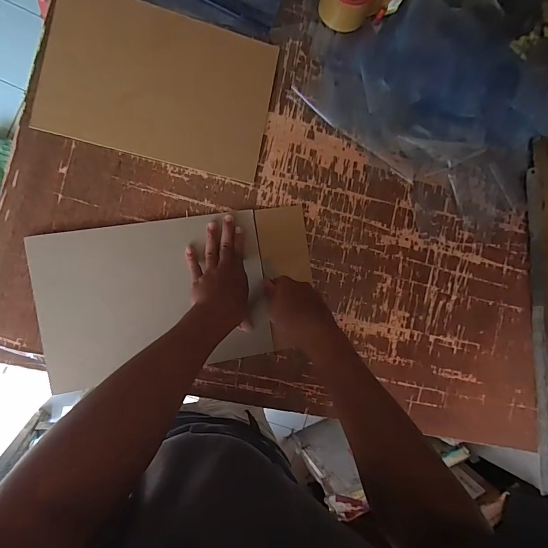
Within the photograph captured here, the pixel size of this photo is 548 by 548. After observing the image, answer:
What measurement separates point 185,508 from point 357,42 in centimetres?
73.2

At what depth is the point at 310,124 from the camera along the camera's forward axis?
615 mm

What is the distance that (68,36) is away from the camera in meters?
0.50

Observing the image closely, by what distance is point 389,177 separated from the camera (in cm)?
64.7

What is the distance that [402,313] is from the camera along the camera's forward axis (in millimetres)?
645

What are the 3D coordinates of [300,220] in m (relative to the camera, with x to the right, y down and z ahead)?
(0.042, -0.089, 0.600)

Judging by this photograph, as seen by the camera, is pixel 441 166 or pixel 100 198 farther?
pixel 441 166

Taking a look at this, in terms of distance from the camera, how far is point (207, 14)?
578 millimetres

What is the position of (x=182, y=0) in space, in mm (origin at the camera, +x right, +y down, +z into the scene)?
(-151, -443, 570)

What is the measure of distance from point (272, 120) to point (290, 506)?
0.54m

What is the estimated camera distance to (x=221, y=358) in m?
0.56

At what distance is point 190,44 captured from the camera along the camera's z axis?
22.00 inches

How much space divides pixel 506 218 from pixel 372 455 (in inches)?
21.71

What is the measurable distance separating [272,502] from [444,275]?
0.53 m

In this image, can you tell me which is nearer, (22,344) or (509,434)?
(22,344)

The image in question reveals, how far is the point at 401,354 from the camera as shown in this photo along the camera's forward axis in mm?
645

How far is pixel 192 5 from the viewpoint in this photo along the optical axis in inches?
22.57

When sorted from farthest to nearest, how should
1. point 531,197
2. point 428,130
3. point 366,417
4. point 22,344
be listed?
point 531,197 > point 428,130 > point 22,344 > point 366,417

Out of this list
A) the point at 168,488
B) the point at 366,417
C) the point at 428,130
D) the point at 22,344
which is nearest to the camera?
the point at 168,488

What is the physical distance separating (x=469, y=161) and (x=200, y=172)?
495 mm

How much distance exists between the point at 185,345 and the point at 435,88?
624mm

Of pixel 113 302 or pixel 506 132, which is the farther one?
pixel 506 132

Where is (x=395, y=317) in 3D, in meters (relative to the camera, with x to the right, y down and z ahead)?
(0.213, 0.079, 0.640)
